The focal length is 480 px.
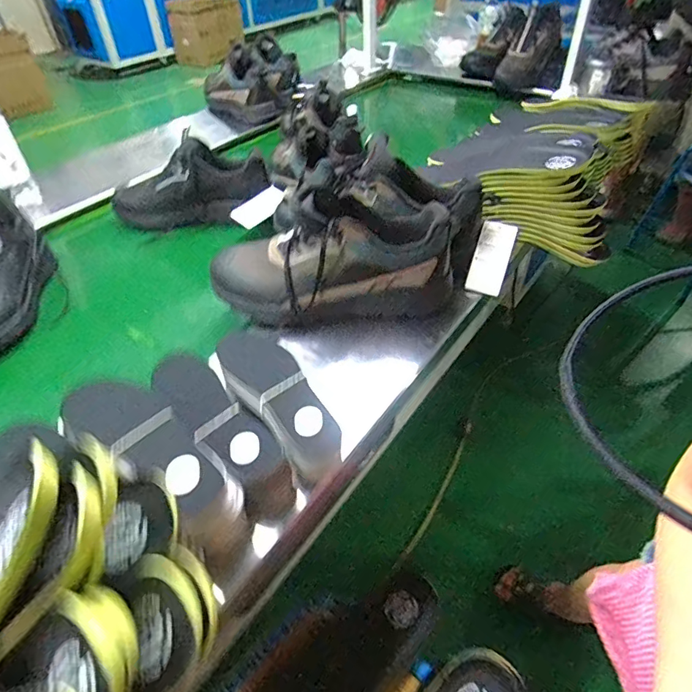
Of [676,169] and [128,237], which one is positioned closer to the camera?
[128,237]

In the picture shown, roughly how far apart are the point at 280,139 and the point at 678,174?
181.8cm

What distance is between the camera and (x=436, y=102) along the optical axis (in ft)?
6.118

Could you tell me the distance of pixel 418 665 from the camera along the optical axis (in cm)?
56.9

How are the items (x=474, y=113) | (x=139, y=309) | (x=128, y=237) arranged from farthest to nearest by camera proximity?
1. (x=474, y=113)
2. (x=128, y=237)
3. (x=139, y=309)

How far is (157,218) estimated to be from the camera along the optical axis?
0.948 m

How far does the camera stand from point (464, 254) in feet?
2.267

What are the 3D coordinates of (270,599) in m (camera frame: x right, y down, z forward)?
(-0.097, 0.329, 0.617)

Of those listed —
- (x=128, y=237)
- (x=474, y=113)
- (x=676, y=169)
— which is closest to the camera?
(x=128, y=237)

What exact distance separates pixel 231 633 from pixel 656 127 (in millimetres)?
2213

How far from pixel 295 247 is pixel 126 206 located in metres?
0.500

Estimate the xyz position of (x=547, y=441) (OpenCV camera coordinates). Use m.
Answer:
(0.296, 0.140, 0.698)

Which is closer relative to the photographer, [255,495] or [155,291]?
[255,495]

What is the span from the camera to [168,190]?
91.7 cm

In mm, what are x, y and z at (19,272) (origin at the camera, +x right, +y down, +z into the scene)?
(-514, -116, 748)

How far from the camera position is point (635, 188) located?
223.2 cm

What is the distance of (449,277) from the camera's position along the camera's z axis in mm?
655

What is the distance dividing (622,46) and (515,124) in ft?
1.595

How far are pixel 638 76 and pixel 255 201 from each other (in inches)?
52.26

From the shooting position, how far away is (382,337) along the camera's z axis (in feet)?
2.144

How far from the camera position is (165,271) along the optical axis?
2.753 ft

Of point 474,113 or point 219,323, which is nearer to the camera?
point 219,323

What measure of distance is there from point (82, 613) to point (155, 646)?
0.167ft
